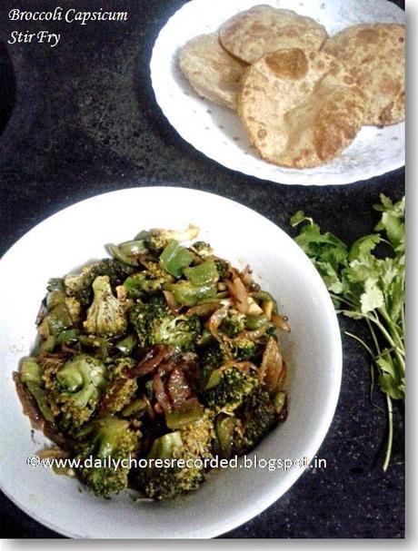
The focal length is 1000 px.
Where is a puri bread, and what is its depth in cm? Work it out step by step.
Location: (300, 107)
Edges: (243, 86), (359, 129)
Apparent span = sqrt((359 - 243)**2 + (129 - 86)**2) = 124 px
True span ~ 9.3 cm
Distance from the camera = focal length * true span / apparent span = 1000 * 9.3 / 124 = 75.0 cm
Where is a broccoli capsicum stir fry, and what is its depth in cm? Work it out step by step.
Location: (154, 362)
Edges: (34, 425), (273, 300)
Apparent span = sqrt((273 - 34)**2 + (425 - 300)**2) = 270 px
True span ~ 16.6 cm
Distance from the camera = focal length * true span / apparent span = 1000 * 16.6 / 270 = 61.5 cm
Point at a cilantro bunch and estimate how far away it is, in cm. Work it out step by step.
Location: (369, 292)
Edges: (374, 205), (385, 469)
Apparent span = sqrt((385 - 374)**2 + (469 - 205)**2) = 264 px
True span ~ 18.0 cm
Distance from the camera = focal length * true span / apparent span = 1000 * 18.0 / 264 = 68.2 cm
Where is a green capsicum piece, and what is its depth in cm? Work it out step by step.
Location: (191, 292)
Edges: (167, 290), (215, 293)
Apparent span = sqrt((215 - 167)**2 + (293 - 290)**2) = 48 px
True span ~ 3.1 cm
Distance from the camera = focal length * true span / apparent span = 1000 * 3.1 / 48 = 64.6 cm
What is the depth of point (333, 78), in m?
0.762
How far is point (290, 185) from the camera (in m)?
0.748
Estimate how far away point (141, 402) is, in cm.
60.4
